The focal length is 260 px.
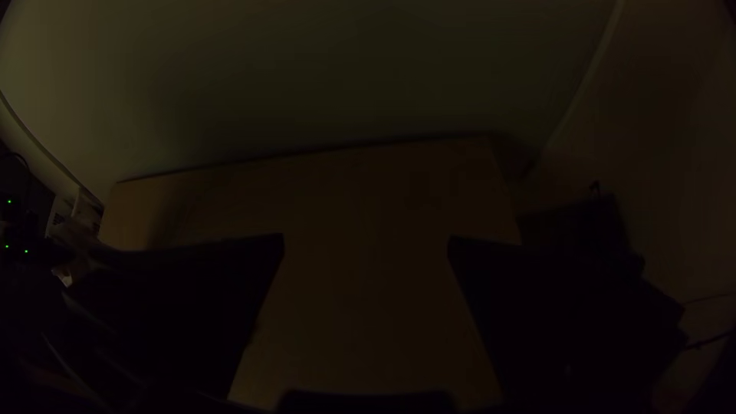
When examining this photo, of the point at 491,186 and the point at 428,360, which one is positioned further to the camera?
the point at 491,186

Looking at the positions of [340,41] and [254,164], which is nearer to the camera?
[340,41]

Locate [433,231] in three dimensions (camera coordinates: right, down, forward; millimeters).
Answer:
(120, 103, 457)

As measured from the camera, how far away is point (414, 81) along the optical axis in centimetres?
46.3

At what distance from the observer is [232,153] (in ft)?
1.948

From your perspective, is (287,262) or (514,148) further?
(514,148)

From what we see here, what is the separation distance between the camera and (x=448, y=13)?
337 millimetres

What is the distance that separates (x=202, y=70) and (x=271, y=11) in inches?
6.83

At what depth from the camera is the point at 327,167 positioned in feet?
1.815

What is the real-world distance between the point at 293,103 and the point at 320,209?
0.213 meters

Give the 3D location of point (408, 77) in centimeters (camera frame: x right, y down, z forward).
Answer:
(7.5, -17.8, 45.1)

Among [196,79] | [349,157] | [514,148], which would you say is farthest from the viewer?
[514,148]

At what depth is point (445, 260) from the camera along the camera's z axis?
1.402ft

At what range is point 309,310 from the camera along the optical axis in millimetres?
404

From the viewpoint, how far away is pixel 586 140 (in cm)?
64.7

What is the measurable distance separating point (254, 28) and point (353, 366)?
55.6 cm

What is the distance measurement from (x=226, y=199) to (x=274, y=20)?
0.400 meters

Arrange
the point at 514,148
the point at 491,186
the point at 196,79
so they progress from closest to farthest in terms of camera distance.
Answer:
the point at 196,79, the point at 491,186, the point at 514,148

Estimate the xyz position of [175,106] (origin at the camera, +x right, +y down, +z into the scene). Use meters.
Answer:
(-0.399, -0.143, 0.432)

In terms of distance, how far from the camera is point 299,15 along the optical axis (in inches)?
12.78

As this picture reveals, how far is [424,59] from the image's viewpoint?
16.44 inches

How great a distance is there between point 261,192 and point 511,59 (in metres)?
0.580

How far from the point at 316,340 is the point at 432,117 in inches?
19.41
